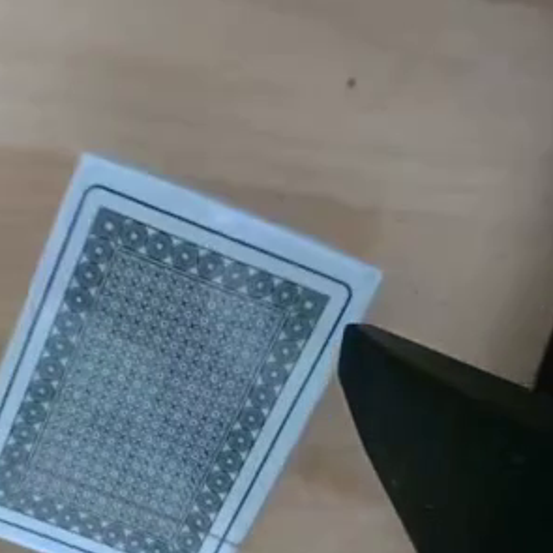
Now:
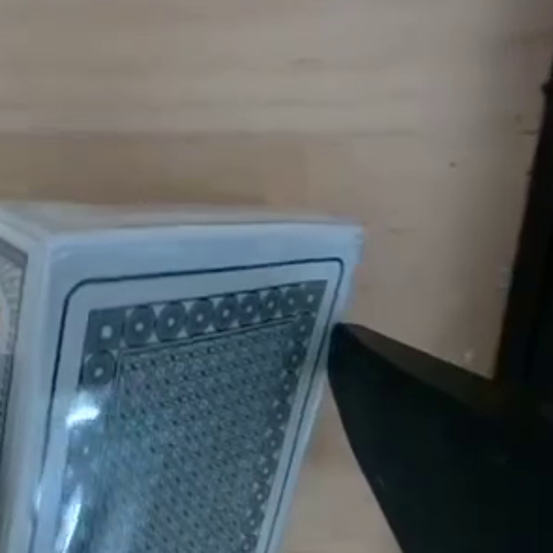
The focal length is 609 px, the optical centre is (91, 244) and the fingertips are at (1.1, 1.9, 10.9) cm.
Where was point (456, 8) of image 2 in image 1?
[524, 126]
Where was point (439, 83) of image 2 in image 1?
[498, 183]
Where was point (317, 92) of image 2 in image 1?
[391, 174]
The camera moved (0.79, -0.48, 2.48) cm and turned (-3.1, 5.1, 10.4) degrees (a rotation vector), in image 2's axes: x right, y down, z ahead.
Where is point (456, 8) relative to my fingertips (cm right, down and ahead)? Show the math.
Same point in image 1: (524, 126)
Lens distortion: small
With the camera's turn undone = (524, 126) rotated by (3.1, -5.1, -10.4) degrees = (423, 30)
Parallax in x = 423 − 456 = -33 px
Pixels from centre = 423 − 91 = 332 px
Depth = (focal length × move right − pixels from centre × move ahead) ÷ parallax = (609 × 0.79 − 332 × 2.48) ÷ (-33) = (481.11 − 823.36) ÷ (-33) = -342.25 ÷ (-33) = 10.4 cm
Right of the camera = (x − centre x) × depth ÷ focal length = (456 − 91) × 10.4 ÷ 609 = 6.2 cm
Down from the camera = (y − centre y) × depth ÷ focal length = (8 − 244) × 10.4 ÷ 609 = -4.0 cm
From the fingertips = (right, down, depth) − fingertips = (6.2, -4.0, 10.4) − (1.1, 1.9, 10.9) = (5.1, -5.9, -0.5) cm
If I closed now, would that point be between the fingertips? no
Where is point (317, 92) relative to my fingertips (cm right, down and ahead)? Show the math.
Same point in image 1: (391, 174)
Lens distortion: small
With the camera's turn undone = (391, 174) rotated by (3.1, -5.1, -10.4) degrees = (309, 97)
Parallax in x = 309 − 317 = -8 px, too small to triangulate
Depth ≈ 10.9 cm
Right of the camera = (x − centre x) × depth ÷ focal length = (317 − 91) × 10.9 ÷ 609 = 4.0 cm
Down from the camera = (y − centre y) × depth ÷ focal length = (92 − 244) × 10.9 ÷ 609 = -2.7 cm
From the fingertips = (right, down, depth) − fingertips = (4.0, -2.7, 10.9) − (1.1, 1.9, 10.9) = (2.9, -4.6, 0.0) cm
If I closed now, would that point be between the fingertips? no
